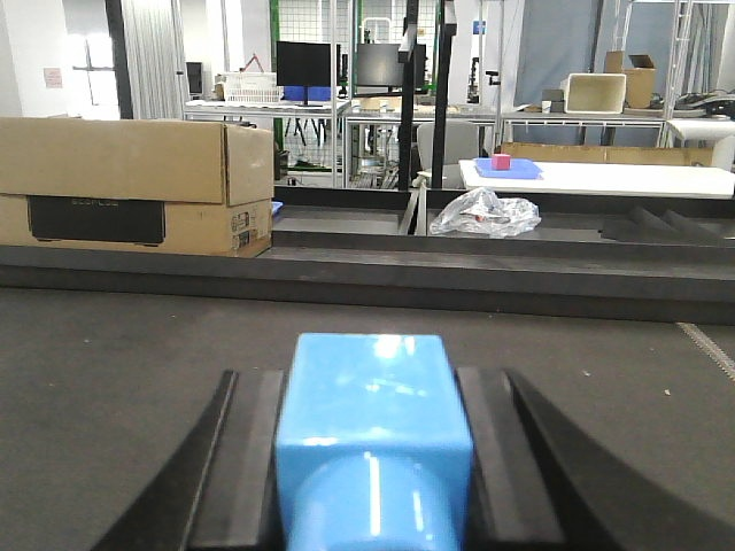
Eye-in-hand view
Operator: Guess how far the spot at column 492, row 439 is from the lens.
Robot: 3.5 inches.
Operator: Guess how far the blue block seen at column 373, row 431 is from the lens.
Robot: 3.4 inches.
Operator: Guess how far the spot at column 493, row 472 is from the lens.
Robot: 3.3 inches.
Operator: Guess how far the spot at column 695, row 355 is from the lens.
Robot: 30.0 inches.
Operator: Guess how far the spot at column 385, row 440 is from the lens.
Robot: 3.3 inches.
